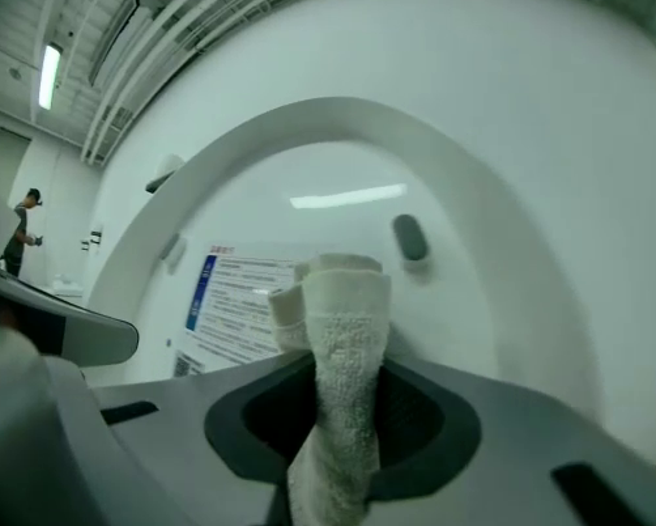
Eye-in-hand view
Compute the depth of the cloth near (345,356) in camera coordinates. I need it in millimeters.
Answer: 82 millimeters.
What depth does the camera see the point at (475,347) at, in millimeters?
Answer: 97 millimeters.
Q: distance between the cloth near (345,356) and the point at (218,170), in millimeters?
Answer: 275 millimeters.
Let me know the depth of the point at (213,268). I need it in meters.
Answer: 0.186 meters.
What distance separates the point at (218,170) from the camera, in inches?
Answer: 9.3 inches.
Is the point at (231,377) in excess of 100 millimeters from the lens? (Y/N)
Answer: N.
